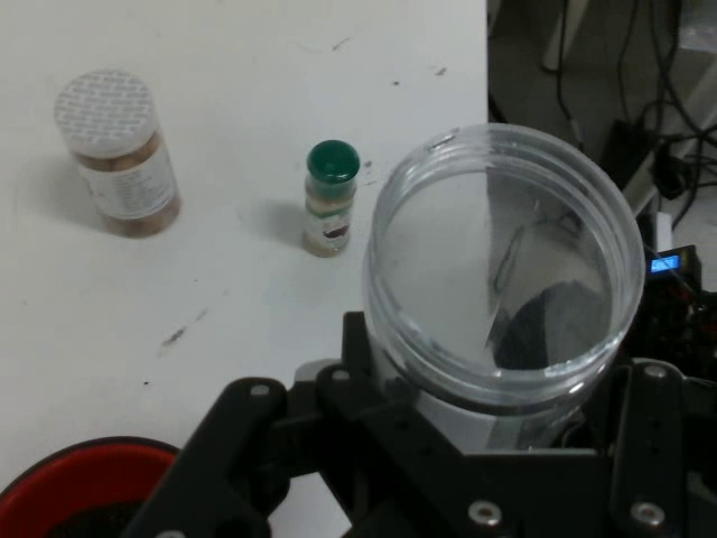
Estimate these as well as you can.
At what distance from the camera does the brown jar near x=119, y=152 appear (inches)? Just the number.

17.6

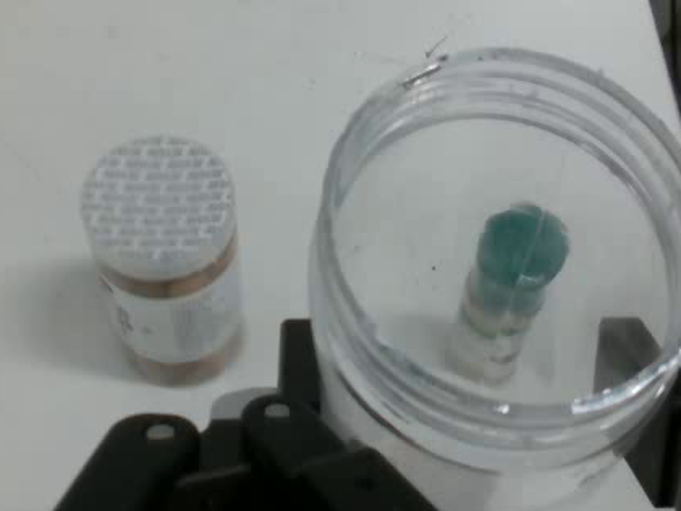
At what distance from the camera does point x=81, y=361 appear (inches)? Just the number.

19.1

